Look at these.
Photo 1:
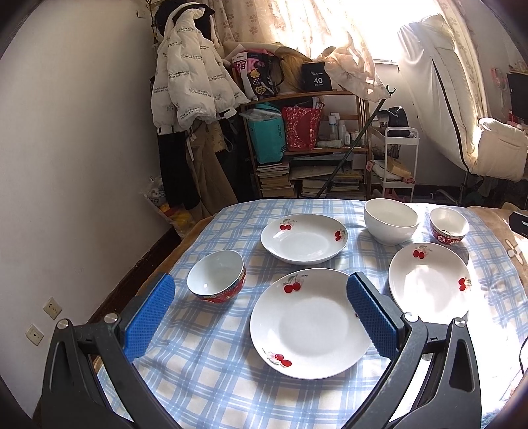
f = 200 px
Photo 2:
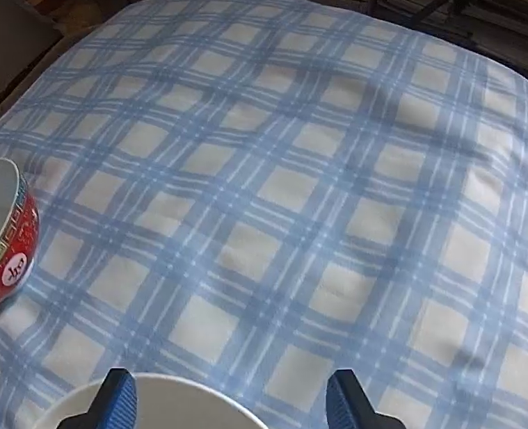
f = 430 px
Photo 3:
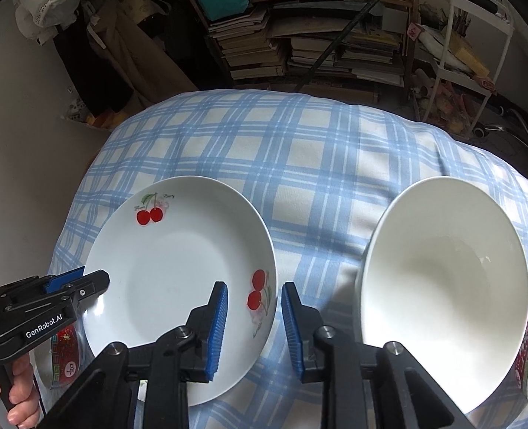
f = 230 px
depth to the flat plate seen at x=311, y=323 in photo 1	27.9 cm
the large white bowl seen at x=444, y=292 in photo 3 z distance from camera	12.5 cm
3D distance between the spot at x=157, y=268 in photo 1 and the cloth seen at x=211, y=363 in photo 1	41.9 cm
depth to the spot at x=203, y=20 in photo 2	40.3 cm
